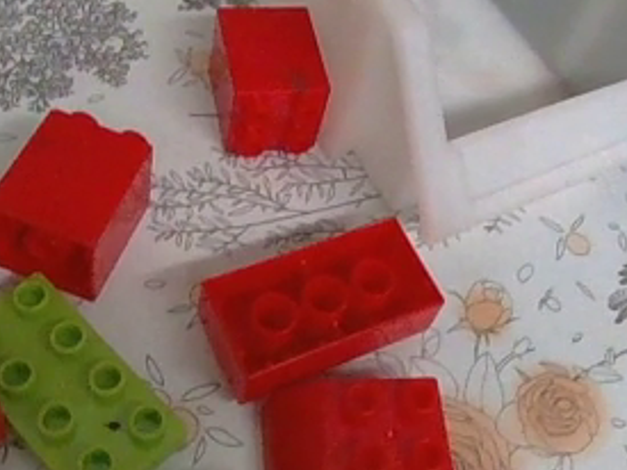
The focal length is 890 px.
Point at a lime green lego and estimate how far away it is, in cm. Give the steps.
Location: (92, 420)
Opposite edges: (19, 431), (111, 350)
Span in the image = sqrt((111 - 19)**2 + (431 - 350)**2) = 123 px
Actual span ~ 3.0 cm
Distance from the camera = focal length * actual span / span in the image = 890 * 3.0 / 123 = 21.7 cm
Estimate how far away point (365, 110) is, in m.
0.29
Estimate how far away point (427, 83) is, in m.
0.25
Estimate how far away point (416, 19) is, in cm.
25.0
